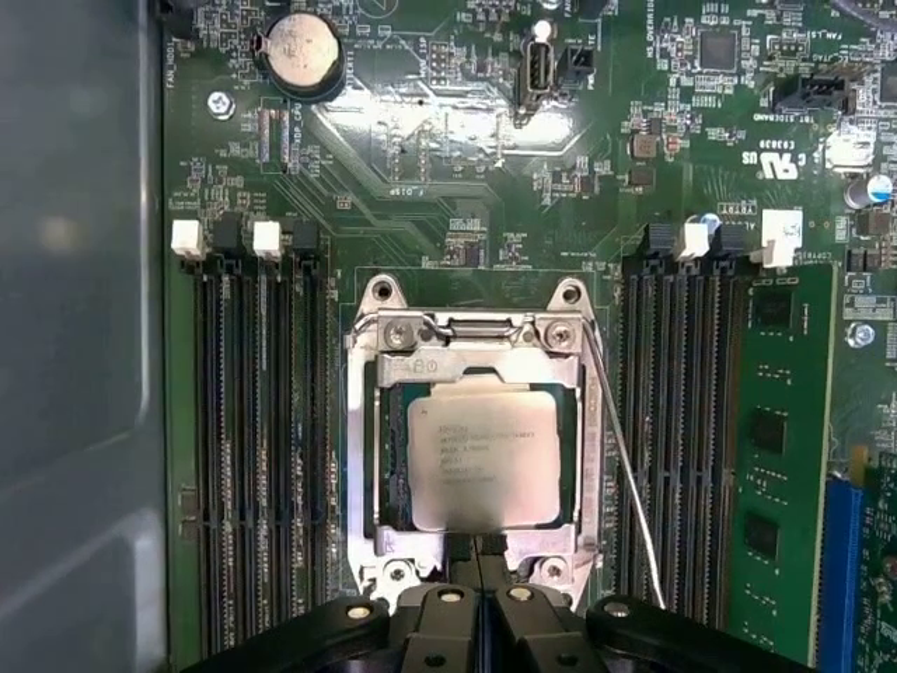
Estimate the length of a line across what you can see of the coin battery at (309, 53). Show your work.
Physical size ≈ 2.2 cm
Edges: (274, 84), (335, 31)
Apparent size = √((335 - 274)² + (84 - 31)²) = 81 px
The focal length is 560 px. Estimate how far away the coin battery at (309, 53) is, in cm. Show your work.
Distance from the camera = focal length × physical size / apparent size = 560 × 2.2 / 81 = 15.2 cm
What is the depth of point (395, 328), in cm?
15.6
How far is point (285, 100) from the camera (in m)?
0.158
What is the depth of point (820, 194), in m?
0.170
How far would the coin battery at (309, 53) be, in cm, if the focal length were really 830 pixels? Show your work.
Distance from the camera = focal length × physical size / apparent size = 830 × 2.2 / 81 = 22.5 cm
